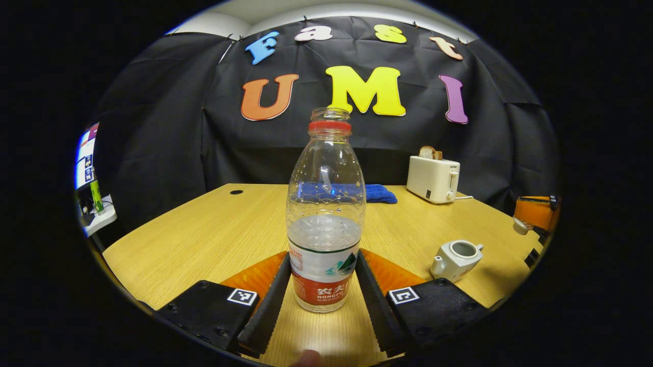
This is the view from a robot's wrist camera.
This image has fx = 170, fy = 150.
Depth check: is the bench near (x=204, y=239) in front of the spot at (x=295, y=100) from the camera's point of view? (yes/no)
yes
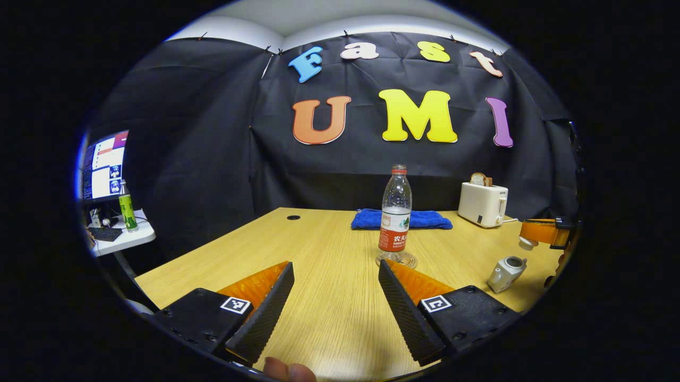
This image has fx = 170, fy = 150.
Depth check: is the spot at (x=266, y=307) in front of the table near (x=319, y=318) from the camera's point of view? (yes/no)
yes
